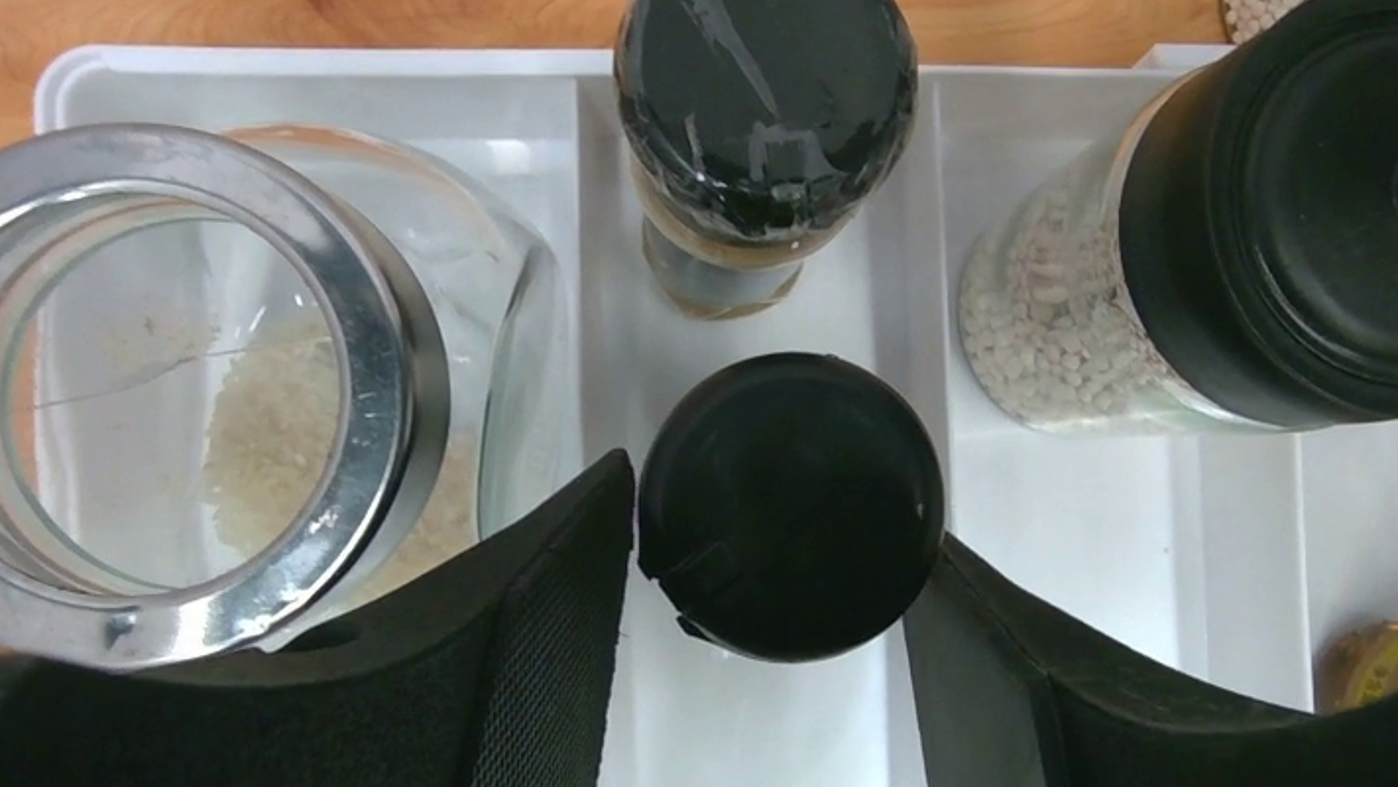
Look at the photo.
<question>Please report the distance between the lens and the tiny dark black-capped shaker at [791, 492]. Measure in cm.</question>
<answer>12.1 centimeters.</answer>
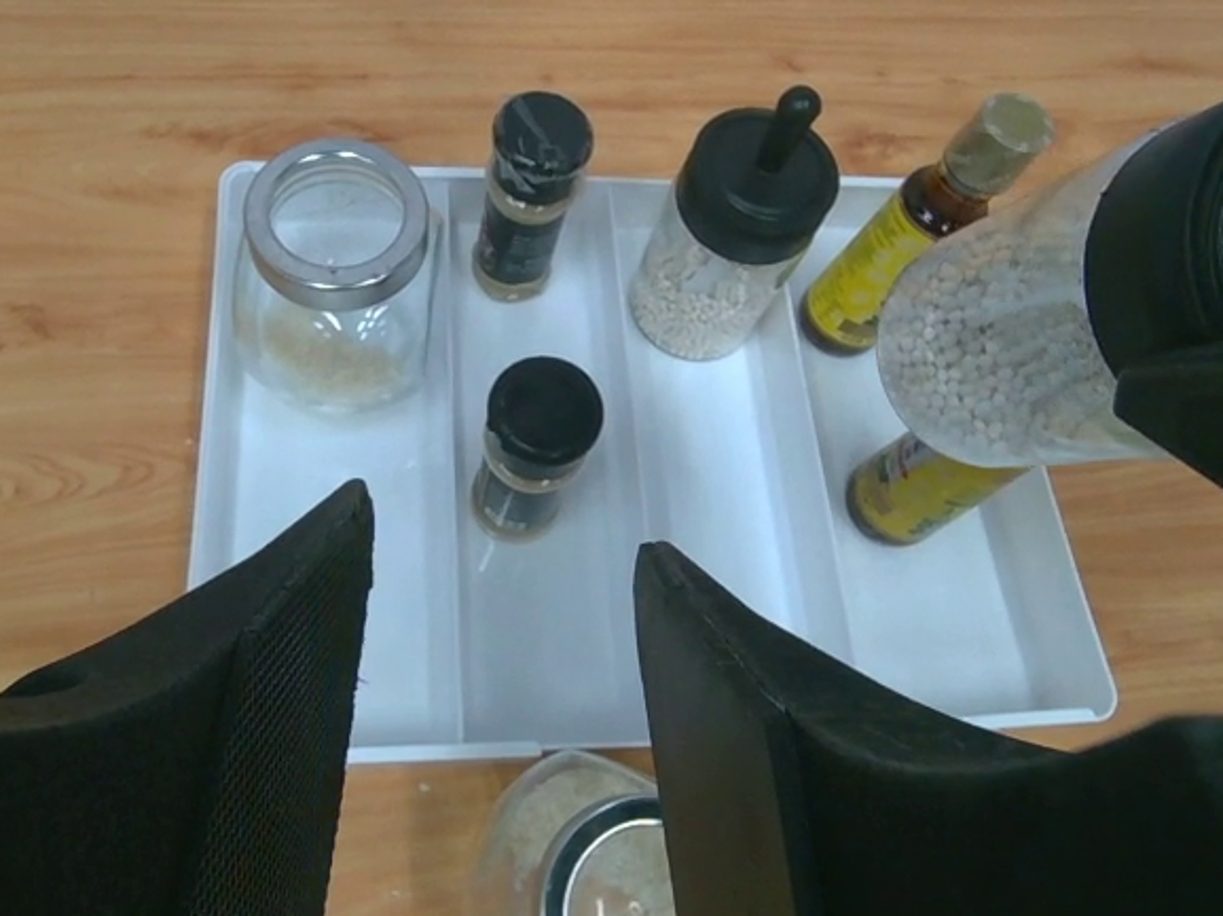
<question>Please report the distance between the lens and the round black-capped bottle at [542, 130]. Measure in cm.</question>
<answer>36.3 centimeters.</answer>
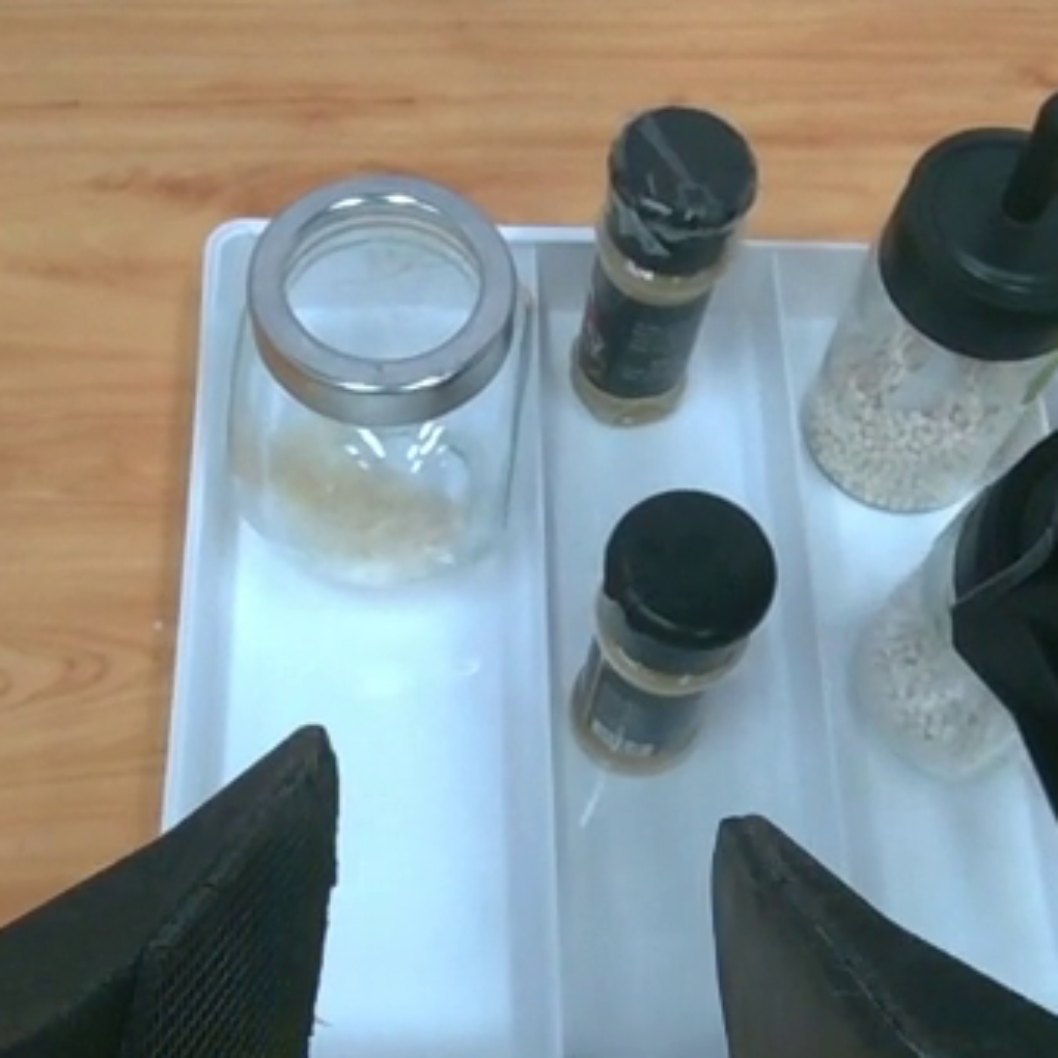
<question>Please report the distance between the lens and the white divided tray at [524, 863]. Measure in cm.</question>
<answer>39.4 centimeters.</answer>
